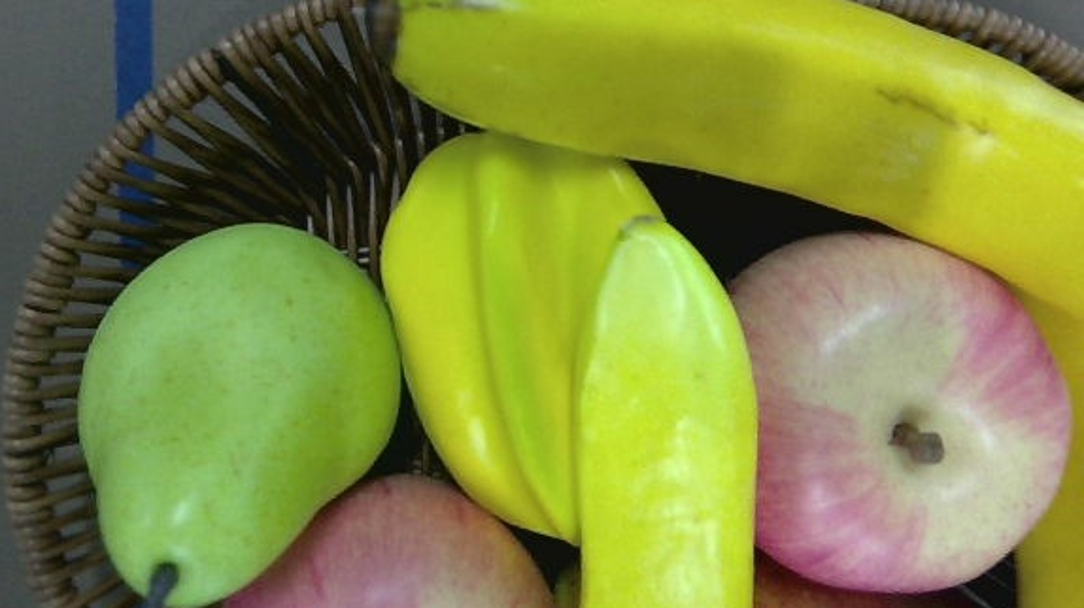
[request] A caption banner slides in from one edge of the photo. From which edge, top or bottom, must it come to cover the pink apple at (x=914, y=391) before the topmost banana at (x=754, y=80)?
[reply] bottom
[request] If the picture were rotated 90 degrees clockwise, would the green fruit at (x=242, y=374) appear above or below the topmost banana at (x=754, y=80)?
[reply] above
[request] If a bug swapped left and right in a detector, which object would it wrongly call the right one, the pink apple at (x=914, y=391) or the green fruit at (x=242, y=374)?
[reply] the green fruit
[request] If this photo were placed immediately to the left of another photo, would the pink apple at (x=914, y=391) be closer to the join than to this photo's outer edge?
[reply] yes
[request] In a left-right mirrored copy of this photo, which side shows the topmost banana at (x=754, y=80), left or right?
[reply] left
